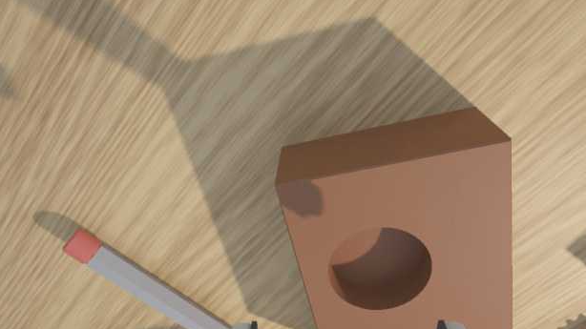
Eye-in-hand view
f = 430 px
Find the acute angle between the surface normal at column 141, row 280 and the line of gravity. 60°
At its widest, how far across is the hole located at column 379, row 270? 0.032 metres
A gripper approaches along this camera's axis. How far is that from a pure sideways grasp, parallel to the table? 66°
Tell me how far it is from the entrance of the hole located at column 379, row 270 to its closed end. 0.012 metres
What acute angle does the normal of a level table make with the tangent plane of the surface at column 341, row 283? 0°
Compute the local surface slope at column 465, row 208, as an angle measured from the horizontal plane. 0°
